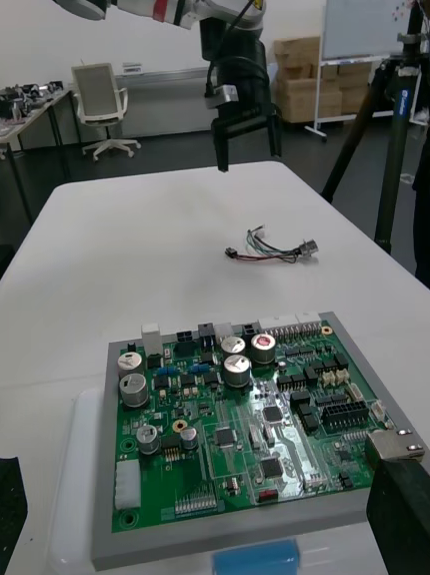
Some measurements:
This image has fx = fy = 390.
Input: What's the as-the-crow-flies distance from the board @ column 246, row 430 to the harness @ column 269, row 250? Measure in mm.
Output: 540 mm
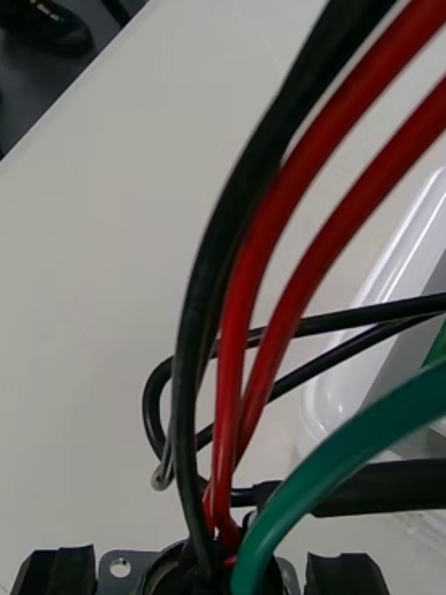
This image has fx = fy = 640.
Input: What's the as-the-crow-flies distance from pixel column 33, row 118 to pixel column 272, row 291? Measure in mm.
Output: 1045 mm
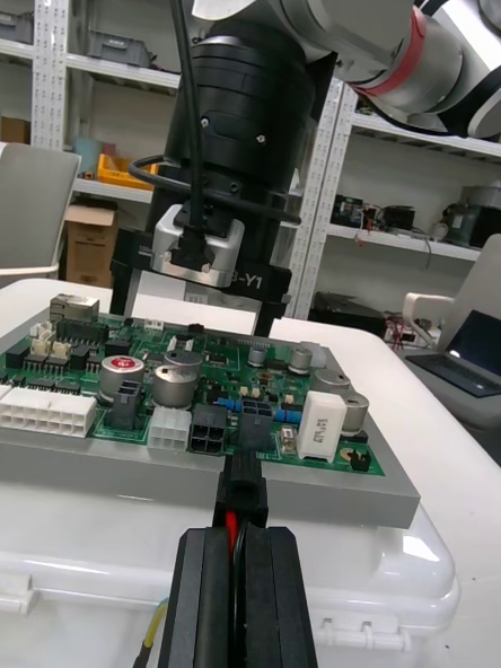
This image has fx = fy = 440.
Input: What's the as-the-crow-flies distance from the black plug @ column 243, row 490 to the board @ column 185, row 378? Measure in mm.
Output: 81 mm
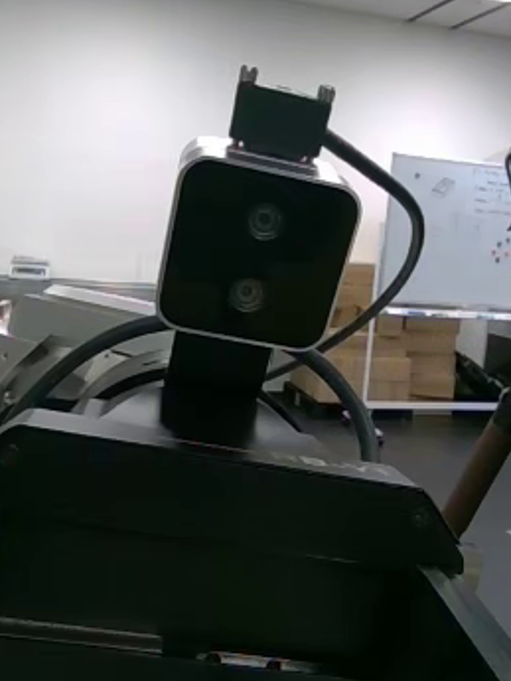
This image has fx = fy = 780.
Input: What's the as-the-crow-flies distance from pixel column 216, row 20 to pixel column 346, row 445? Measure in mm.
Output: 2733 mm
